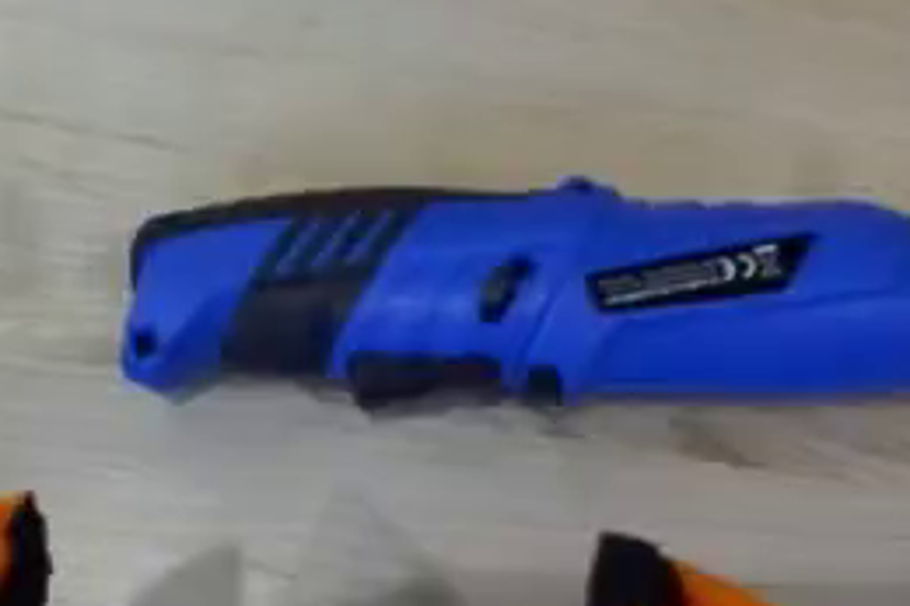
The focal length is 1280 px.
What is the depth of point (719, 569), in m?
0.315
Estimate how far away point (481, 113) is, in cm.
33.8
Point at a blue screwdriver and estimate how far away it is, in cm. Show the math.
Pixel: (558, 295)
Opposite edges: (603, 186), (608, 396)
Span in the image = √((608 − 603)² + (396 − 186)²) = 210 px
True span ≈ 4.8 cm
Depth = focal length × true span ÷ span in the image = 1280 × 4.8 ÷ 210 = 29.3 cm
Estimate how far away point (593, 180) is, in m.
0.334
